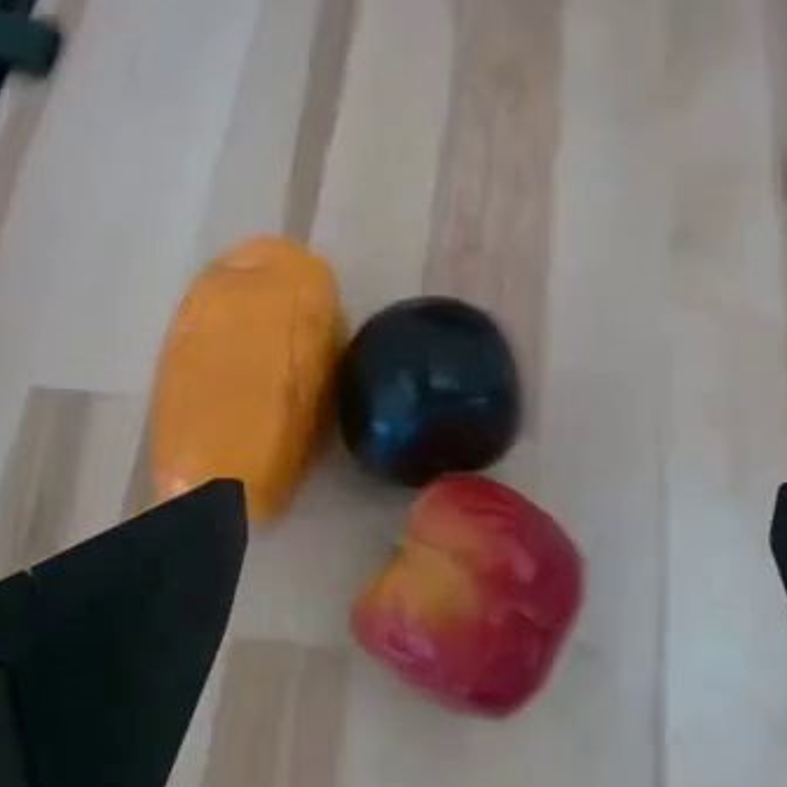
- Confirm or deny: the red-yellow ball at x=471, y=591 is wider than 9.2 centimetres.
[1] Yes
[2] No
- [2]
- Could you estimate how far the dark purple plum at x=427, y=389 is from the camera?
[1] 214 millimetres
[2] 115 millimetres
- [1]
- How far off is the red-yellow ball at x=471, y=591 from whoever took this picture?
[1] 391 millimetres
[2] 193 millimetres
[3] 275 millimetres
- [2]
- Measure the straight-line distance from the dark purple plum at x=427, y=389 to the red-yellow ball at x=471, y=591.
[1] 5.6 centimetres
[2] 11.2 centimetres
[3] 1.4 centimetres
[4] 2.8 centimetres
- [1]
